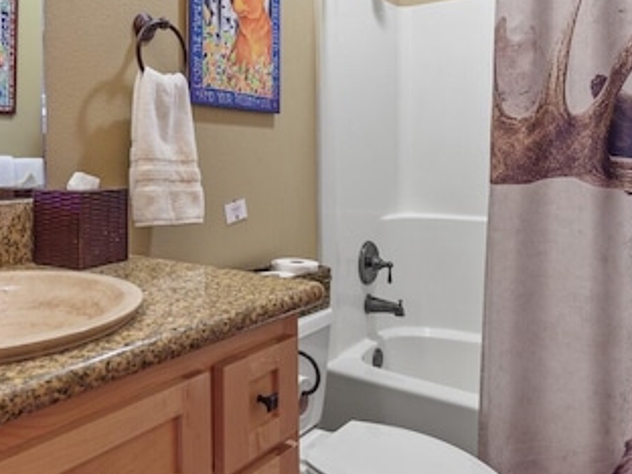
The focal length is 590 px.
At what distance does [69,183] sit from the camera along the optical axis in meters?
1.18

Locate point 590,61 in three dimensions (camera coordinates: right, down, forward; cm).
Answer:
(70, -46, 162)

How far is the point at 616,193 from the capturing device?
1.66 metres

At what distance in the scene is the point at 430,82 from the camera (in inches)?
101

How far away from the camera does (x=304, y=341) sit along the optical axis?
1697 mm

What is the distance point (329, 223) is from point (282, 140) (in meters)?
0.37

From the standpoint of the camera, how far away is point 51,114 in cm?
113

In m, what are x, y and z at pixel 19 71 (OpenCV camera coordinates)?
(-0.59, -0.32, 1.06)

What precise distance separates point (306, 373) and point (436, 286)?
1053 mm

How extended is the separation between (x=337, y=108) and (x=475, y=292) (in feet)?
3.07

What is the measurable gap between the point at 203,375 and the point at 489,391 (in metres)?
1.21

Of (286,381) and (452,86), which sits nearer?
(286,381)

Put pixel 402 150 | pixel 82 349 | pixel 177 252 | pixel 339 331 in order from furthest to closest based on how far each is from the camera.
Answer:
pixel 402 150 → pixel 339 331 → pixel 177 252 → pixel 82 349

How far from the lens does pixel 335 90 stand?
2123mm

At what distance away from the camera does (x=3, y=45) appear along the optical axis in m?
1.04

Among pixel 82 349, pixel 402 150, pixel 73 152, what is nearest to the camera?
pixel 82 349

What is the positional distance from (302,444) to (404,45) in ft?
5.75

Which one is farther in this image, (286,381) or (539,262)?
(539,262)

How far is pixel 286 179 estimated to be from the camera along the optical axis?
6.34ft

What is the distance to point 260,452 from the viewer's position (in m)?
0.89

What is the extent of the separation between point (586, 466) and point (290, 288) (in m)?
1.18

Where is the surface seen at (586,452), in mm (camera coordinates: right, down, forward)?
(669, 537, 1740)
